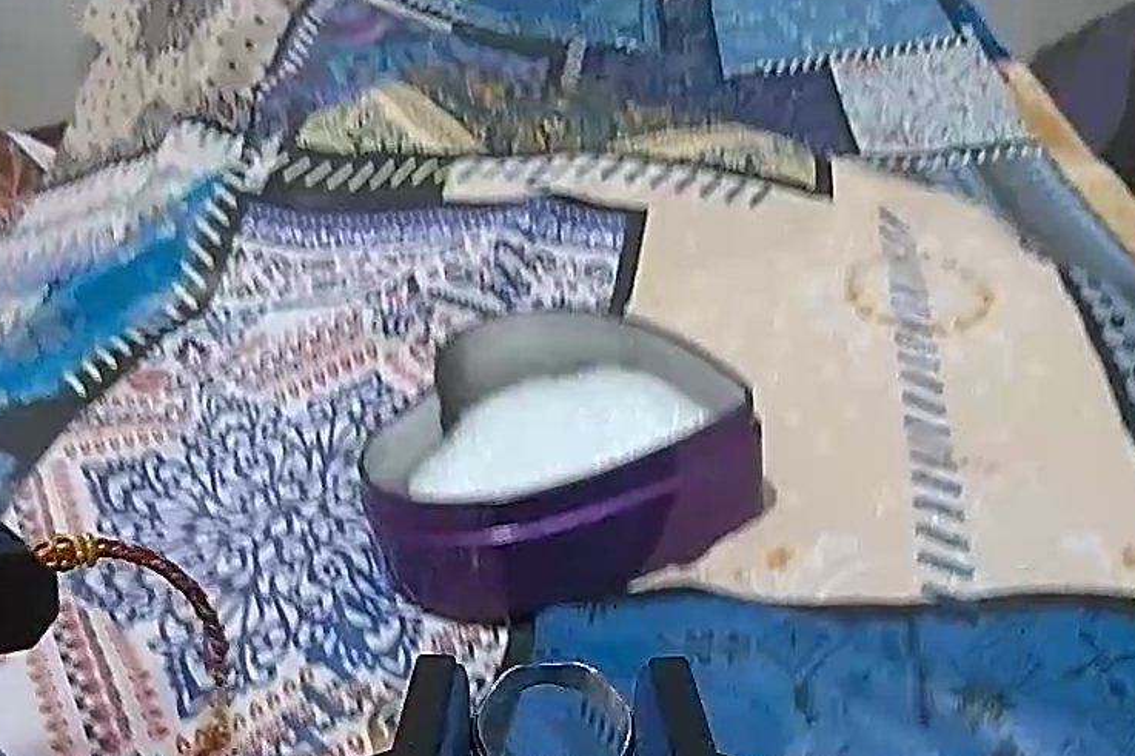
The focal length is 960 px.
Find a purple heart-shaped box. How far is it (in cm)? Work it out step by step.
Position in the image: (553, 544)
Endpoints: (365, 505), (752, 405)
Size in the image = √((752 − 365)² + (505 − 405)²) = 400 px
True size ≈ 9.7 cm
Depth = focal length × true size ÷ size in the image = 960 × 9.7 ÷ 400 = 23.3 cm
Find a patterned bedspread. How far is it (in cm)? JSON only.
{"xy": [1049, 628], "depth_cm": 19.0}
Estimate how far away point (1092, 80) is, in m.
1.18
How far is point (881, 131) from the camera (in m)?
0.59
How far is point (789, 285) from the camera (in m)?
0.33
